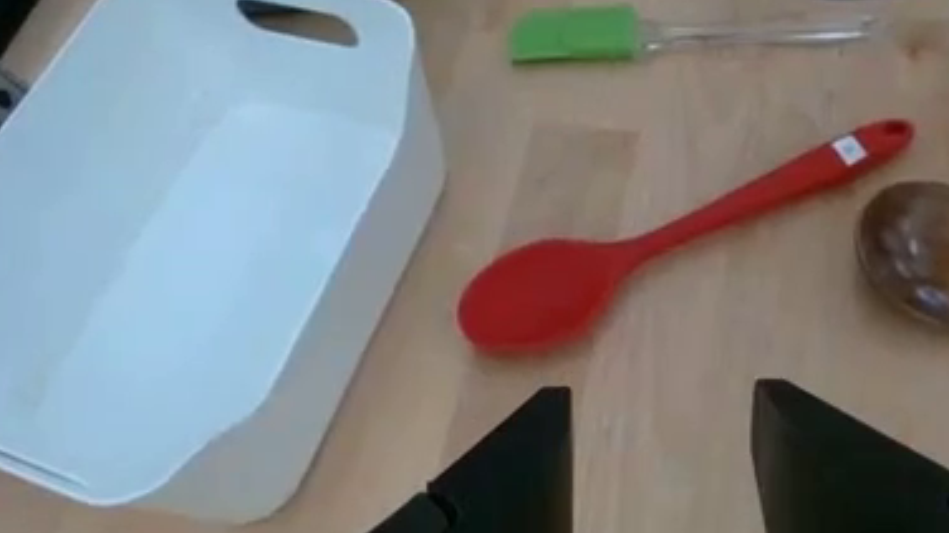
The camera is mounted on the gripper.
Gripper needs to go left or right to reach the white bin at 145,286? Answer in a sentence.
The lateral correction needed for the white bin at 145,286 is to the left.
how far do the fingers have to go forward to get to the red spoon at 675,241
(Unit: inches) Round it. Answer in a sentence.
Only counting the approach direction, the red spoon at 675,241 is forward of the fingertip plane by 8 inches.
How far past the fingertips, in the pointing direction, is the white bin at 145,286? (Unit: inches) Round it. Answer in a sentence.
Along where the gripper points, the separation between its tips and the white bin at 145,286 is 9 inches.
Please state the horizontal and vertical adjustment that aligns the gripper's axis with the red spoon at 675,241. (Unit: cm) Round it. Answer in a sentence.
The sideways and vertical offset from the gripper's axis to the red spoon at 675,241 is 3 centimeters right and 4 centimeters down.
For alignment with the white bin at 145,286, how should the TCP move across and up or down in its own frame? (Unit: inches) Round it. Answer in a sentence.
The sideways and vertical offset from the gripper's axis to the white bin at 145,286 is 8 inches left and 3 inches down.
